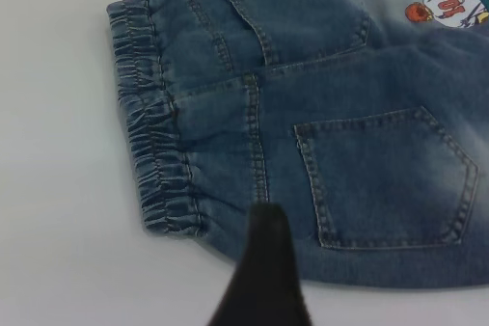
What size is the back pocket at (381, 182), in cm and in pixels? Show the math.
True span ≈ 13.2 cm
Edge pixels: (312, 193), (477, 169)
Span in pixels = √((477 − 312)² + (193 − 169)²) = 167 px
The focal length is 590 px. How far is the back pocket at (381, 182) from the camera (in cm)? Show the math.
Depth = focal length × true span ÷ span in pixels = 590 × 13.2 ÷ 167 = 46.6 cm
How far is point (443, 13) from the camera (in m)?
0.590
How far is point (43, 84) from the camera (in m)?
0.541
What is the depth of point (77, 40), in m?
0.576
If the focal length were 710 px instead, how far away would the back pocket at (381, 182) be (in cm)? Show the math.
Depth = focal length × true span ÷ span in pixels = 710 × 13.2 ÷ 167 = 56.1 cm
